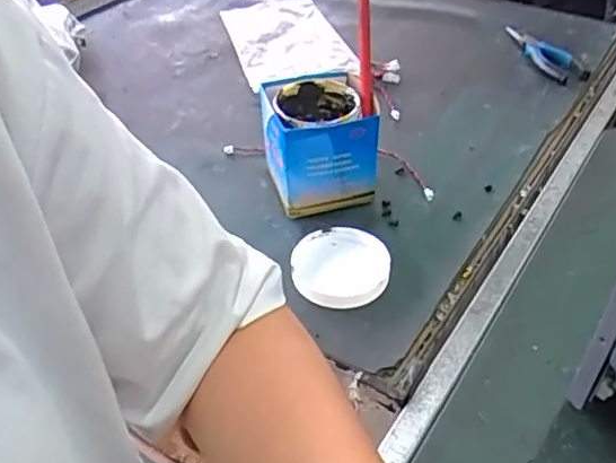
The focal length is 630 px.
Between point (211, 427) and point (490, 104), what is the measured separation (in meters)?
0.61

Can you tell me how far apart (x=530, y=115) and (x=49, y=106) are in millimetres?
648

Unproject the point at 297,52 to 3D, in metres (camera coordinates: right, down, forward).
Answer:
(-0.015, -0.248, 0.880)

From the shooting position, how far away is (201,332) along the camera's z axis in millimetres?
315

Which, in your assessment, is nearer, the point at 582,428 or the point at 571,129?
the point at 582,428

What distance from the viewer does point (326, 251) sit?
23.43 inches

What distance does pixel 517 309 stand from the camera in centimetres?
52.7

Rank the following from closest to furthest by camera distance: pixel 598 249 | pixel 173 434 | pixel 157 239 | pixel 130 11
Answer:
pixel 157 239 → pixel 173 434 → pixel 598 249 → pixel 130 11

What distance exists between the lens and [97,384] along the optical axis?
273 millimetres

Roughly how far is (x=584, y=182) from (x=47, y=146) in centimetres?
58.1

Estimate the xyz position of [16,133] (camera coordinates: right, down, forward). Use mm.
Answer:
(-101, -34, 223)

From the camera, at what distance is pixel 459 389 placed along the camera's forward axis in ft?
1.53

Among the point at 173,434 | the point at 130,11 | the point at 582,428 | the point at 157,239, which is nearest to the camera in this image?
the point at 157,239

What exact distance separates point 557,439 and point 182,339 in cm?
28.5

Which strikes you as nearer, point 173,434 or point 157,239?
point 157,239

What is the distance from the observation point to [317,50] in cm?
86.7

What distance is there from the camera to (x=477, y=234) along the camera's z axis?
0.61 metres

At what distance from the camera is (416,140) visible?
0.72 m

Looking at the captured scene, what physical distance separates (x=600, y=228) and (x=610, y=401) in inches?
7.82

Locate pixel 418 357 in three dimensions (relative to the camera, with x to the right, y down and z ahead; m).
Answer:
(0.089, 0.101, 0.505)

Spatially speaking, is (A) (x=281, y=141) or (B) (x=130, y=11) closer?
(A) (x=281, y=141)

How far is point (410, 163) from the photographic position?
2.281 ft

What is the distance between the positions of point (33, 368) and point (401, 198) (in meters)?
0.46
